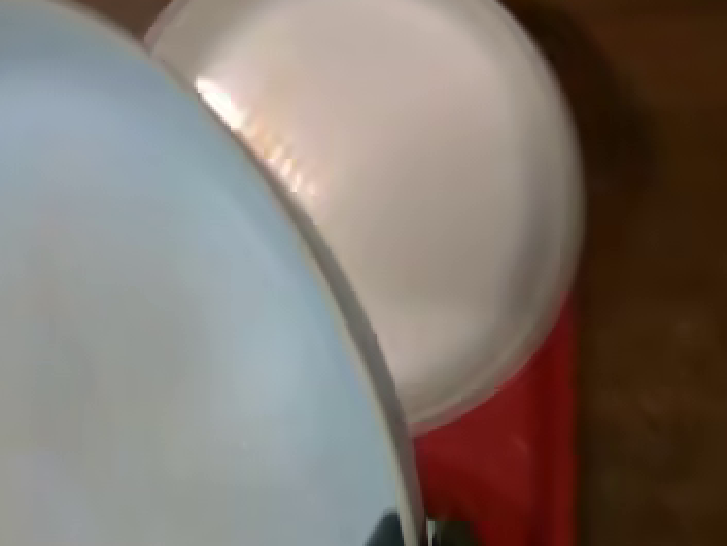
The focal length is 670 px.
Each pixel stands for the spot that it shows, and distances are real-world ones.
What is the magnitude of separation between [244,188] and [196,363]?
3.2 cm

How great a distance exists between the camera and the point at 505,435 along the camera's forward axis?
0.26 meters

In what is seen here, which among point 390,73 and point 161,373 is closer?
point 161,373

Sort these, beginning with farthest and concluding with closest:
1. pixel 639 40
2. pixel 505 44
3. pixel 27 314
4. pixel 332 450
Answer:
pixel 639 40, pixel 505 44, pixel 27 314, pixel 332 450

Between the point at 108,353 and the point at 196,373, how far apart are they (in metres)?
0.02

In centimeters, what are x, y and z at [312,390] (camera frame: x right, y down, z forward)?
(-0.8, 1.9, 10.7)

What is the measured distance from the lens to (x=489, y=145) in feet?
0.81

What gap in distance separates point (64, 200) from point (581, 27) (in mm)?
204

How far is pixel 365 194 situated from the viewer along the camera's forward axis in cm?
27.4

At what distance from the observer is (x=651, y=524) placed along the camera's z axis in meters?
0.24

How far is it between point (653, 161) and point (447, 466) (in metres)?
0.14

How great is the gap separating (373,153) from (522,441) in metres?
0.13

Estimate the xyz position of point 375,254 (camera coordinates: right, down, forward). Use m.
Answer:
(0.006, -0.007, 0.273)

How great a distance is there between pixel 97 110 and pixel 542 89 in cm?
15.9

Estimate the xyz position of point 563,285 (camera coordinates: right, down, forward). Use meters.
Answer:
(0.076, 0.005, 0.247)

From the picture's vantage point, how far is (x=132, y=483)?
127 mm

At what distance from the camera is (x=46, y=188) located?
5.05 inches

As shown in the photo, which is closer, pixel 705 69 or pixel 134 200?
pixel 134 200

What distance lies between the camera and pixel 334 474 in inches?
4.17

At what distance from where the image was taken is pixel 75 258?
127mm

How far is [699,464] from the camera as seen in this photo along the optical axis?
0.24 meters

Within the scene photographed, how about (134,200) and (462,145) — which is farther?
(462,145)

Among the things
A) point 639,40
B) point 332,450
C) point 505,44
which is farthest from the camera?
point 639,40
